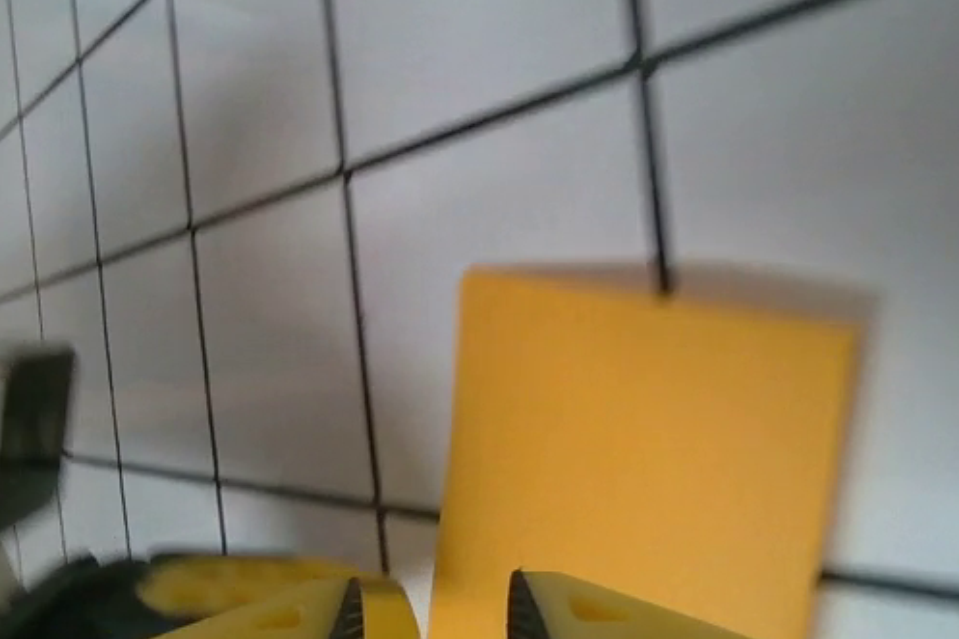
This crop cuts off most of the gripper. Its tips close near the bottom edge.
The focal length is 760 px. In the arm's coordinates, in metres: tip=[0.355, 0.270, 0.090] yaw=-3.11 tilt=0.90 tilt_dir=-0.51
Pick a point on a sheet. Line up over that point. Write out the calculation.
Sheet: pixel (643, 443)
Going straight down, the gripper lands at: (737, 494)
Offset right in the picture ≈ -0.020 m
Offset up in the picture ≈ 0.007 m
Picture right, in the arm's axes = (cos(yaw), sin(yaw)) = (cos(-3.11), sin(-3.11)) = (-1.000, -0.032)
Picture up, in the arm's axes = (-sin(yaw), cos(yaw)) = (0.032, -1.000)
Move = offset right × picture right + offset up × picture up = -0.020 × (-1.000, -0.032) + 0.007 × (0.032, -1.000) = (0.020, -0.006) m
Goal = tip + move = (0.355, 0.270) + (0.020, -0.006) = (0.375, 0.264) m
Distance to move = √(0.020² + (-0.006)²) = 0.021 m
Lined up already (within 0.02 m)? 0.021 ≥ 0.02, so no
